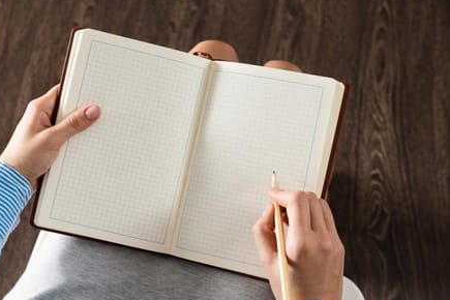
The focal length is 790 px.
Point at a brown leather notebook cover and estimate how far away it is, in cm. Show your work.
Pixel: (55, 117)
Edges: (52, 120), (337, 136)
Span in pixels = sqrt((337 - 52)^2 + (136 - 120)^2) = 285 px
Actual span ≈ 30.6 cm
Distance = focal length * actual span / span in pixels = 790 * 30.6 / 285 = 84.8 cm
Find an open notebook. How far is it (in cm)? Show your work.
Pixel: (182, 150)
Edges: (55, 162), (334, 138)
Span in pixels = sqrt((334 - 55)^2 + (162 - 138)^2) = 280 px
Actual span ≈ 30.2 cm
Distance = focal length * actual span / span in pixels = 790 * 30.2 / 280 = 85.2 cm
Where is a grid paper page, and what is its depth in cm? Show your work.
Pixel: (129, 144)
Edges: (109, 231), (150, 55)
Span in pixels = sqrt((150 - 109)^2 + (231 - 55)^2) = 181 px
Actual span ≈ 19.5 cm
Distance = focal length * actual span / span in pixels = 790 * 19.5 / 181 = 85.1 cm
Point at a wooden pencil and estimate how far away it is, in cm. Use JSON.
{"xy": [281, 257], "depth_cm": 76.0}
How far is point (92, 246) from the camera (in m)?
0.888
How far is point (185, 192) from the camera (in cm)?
86.4
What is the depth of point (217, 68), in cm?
86.6
